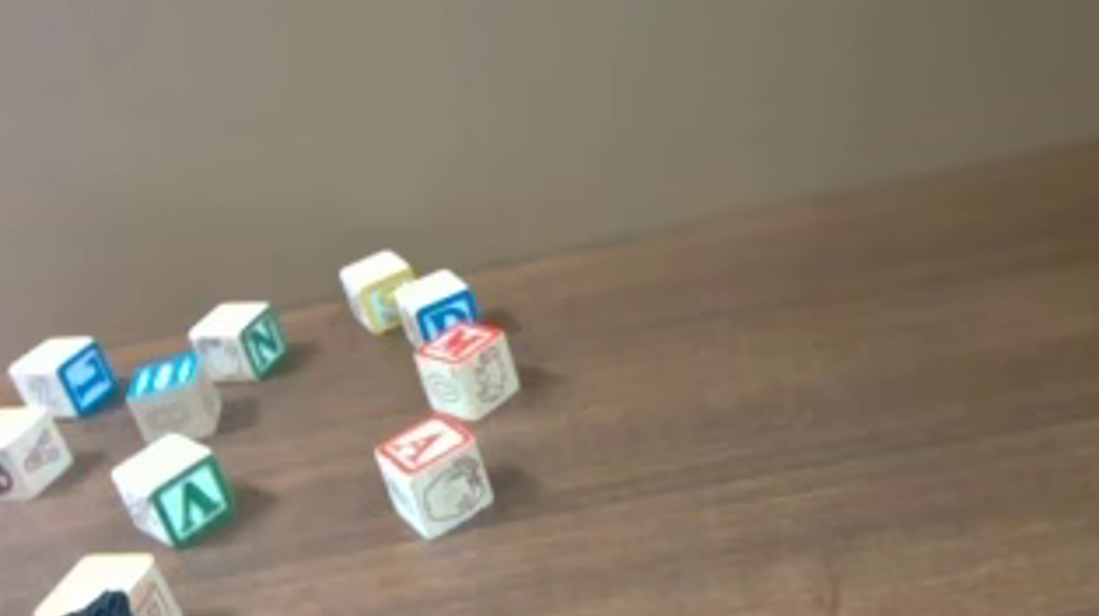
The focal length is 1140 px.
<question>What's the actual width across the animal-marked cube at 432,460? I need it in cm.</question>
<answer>3.4 centimeters.</answer>
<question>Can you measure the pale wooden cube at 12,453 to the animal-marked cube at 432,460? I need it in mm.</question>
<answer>219 millimeters.</answer>
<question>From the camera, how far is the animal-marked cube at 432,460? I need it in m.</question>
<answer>0.421 meters.</answer>
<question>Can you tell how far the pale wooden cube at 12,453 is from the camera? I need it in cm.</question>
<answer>49.9 centimeters.</answer>
